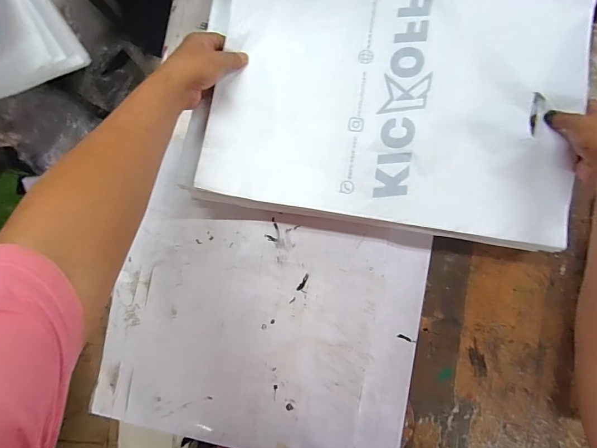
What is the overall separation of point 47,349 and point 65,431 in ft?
4.76

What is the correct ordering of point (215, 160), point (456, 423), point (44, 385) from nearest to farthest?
1. point (44, 385)
2. point (215, 160)
3. point (456, 423)

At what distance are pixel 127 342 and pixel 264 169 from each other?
0.34 meters

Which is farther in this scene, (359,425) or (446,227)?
(359,425)

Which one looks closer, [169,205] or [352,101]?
[352,101]

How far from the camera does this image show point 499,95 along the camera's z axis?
46.0cm

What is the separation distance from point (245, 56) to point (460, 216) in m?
0.37

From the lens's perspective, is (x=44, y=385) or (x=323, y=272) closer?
(x=44, y=385)

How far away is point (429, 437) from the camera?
0.50 meters

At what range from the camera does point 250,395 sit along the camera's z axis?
51.1 centimetres

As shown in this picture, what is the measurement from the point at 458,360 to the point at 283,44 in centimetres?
52.0

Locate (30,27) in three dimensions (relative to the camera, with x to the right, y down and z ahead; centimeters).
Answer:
(-28.9, -21.3, 36.2)

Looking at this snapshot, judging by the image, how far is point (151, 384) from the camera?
523 mm

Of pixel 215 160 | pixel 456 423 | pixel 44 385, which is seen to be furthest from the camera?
pixel 456 423

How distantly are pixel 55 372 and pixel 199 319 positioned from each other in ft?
1.01

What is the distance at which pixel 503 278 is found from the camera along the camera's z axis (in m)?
0.50

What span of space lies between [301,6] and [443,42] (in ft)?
0.68

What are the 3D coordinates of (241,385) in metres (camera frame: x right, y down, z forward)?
(-0.083, 0.237, 0.511)

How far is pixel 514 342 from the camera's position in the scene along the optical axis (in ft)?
1.64

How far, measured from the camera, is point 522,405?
19.50 inches

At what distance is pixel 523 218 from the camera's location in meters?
0.46

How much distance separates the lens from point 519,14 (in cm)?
46.1

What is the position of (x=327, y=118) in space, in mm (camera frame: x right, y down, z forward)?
(40, -149, 471)
